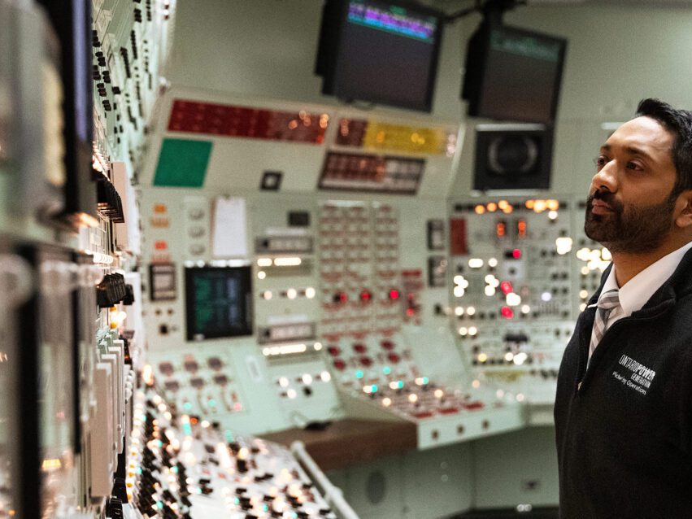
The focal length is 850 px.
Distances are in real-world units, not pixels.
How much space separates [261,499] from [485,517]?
2985 mm

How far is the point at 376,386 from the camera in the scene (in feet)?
15.3

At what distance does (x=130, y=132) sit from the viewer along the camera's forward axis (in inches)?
114

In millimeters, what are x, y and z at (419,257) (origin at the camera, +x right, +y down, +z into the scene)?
(459, -13, 5308)

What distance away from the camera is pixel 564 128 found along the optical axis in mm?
5393

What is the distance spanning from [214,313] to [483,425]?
153 centimetres

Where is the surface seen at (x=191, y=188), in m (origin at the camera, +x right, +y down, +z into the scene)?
(-0.77, -0.35, 4.26)

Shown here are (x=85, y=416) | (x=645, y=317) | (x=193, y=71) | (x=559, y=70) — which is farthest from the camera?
(x=559, y=70)

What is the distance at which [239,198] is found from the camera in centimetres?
441

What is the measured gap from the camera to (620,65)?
5.43m

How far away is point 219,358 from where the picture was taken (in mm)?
4241

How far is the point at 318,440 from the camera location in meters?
3.85

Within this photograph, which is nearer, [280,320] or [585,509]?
[585,509]

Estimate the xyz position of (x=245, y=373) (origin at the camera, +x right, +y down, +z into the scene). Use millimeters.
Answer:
(-501, 570, 4263)

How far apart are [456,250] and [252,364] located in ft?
5.71

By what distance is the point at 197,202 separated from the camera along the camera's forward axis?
4262 millimetres

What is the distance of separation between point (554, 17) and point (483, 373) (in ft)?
7.66

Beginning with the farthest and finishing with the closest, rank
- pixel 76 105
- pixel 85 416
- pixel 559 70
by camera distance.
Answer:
pixel 559 70, pixel 85 416, pixel 76 105

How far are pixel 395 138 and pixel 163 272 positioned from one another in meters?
1.59

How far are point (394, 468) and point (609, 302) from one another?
132 inches

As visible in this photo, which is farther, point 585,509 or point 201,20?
point 201,20

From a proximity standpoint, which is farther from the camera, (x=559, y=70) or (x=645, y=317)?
(x=559, y=70)

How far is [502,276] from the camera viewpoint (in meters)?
5.52
